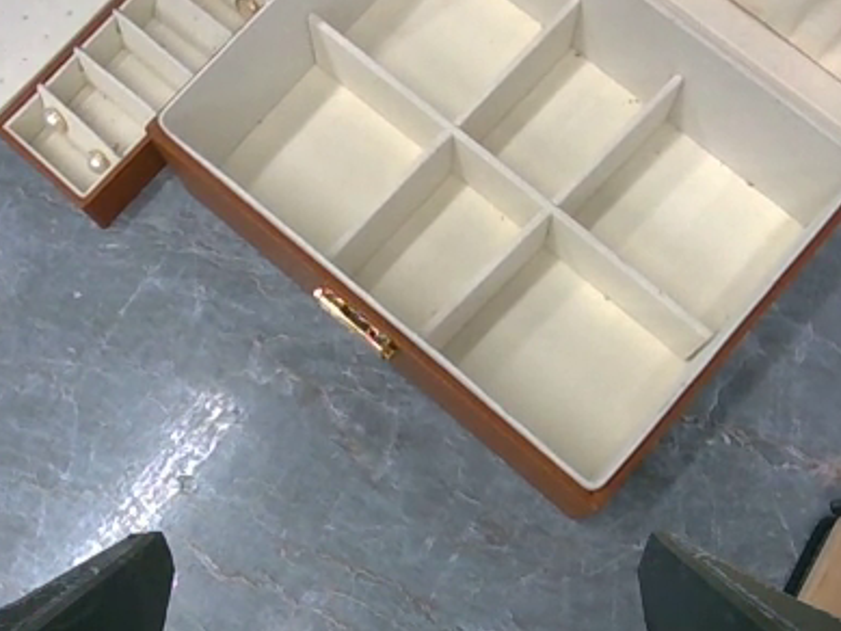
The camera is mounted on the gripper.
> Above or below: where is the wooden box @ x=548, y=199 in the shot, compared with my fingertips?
Above.
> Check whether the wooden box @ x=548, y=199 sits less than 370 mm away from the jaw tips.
Yes.
